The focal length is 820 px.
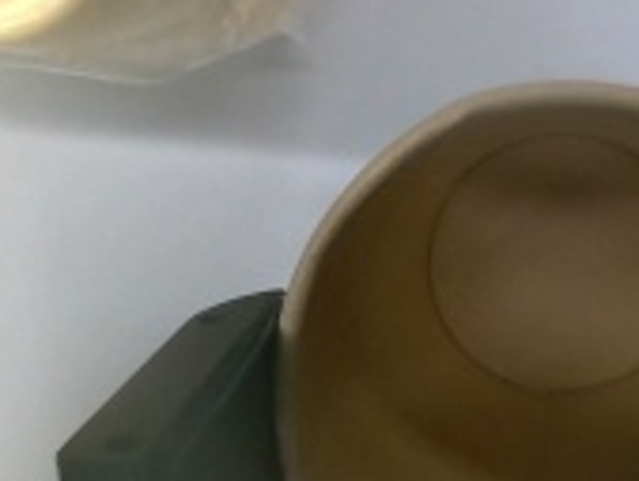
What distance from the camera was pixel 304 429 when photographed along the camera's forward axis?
87mm

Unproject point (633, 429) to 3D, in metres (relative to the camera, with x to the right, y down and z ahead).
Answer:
(0.052, 0.032, 0.129)

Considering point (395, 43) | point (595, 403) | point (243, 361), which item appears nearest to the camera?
point (243, 361)

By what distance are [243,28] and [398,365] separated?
130mm

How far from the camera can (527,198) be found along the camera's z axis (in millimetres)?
154

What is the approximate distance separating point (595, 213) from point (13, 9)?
115 millimetres

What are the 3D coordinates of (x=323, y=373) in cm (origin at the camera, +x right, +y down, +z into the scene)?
(0.1, 1.5, 9.5)

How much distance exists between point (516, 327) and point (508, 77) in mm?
148

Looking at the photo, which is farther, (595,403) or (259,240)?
(259,240)

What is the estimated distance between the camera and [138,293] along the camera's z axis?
0.336m

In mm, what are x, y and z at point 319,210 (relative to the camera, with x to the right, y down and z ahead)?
(1, -11, 312)

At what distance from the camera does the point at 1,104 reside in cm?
33.4

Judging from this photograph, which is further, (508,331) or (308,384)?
(508,331)

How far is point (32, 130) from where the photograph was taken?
33.3 centimetres

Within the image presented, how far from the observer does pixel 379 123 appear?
299 millimetres

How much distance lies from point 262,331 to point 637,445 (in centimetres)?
6.9

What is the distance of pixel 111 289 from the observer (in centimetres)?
33.9

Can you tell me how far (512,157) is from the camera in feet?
0.499

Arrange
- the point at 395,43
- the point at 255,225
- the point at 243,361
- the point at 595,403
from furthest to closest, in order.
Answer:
the point at 255,225 → the point at 395,43 → the point at 595,403 → the point at 243,361

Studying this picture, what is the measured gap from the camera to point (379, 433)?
104 mm

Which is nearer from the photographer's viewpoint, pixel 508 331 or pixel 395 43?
pixel 508 331

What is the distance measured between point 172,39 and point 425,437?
0.128m

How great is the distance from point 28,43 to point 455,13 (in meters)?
0.153
